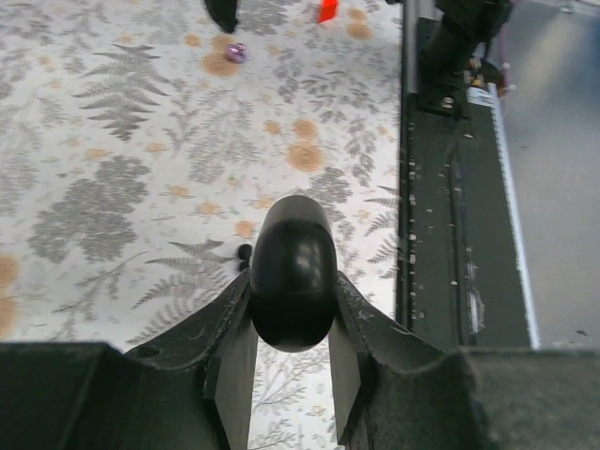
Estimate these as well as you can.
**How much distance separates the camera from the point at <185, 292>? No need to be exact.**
35 centimetres

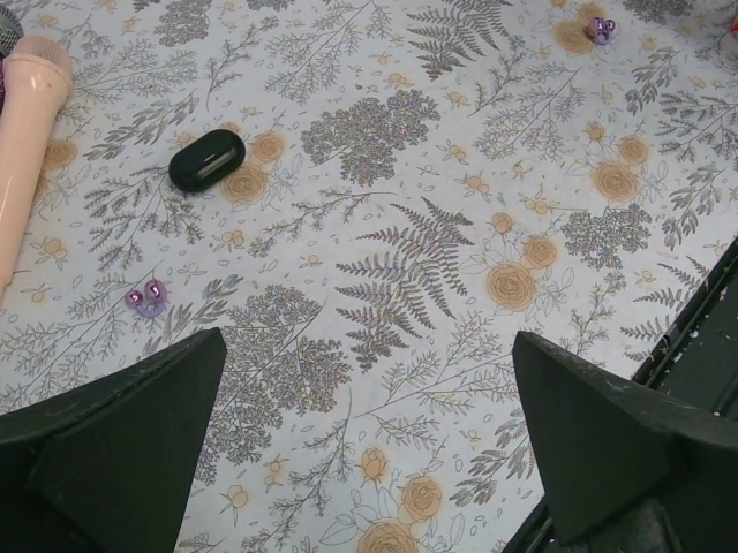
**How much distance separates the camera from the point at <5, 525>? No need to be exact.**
6 centimetres

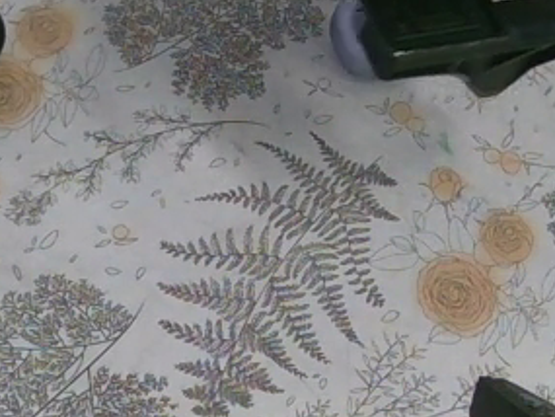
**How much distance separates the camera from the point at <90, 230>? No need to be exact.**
38 centimetres

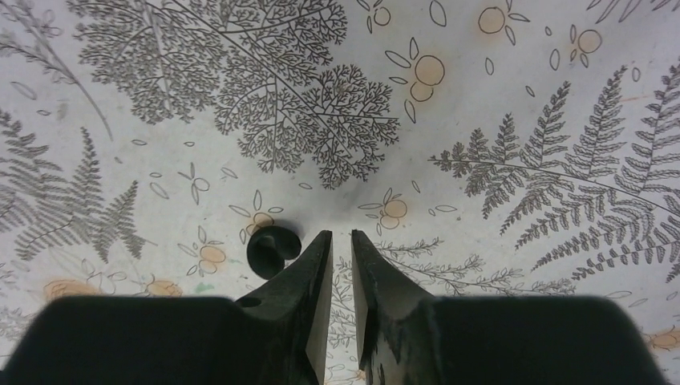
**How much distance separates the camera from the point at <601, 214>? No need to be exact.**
15 centimetres

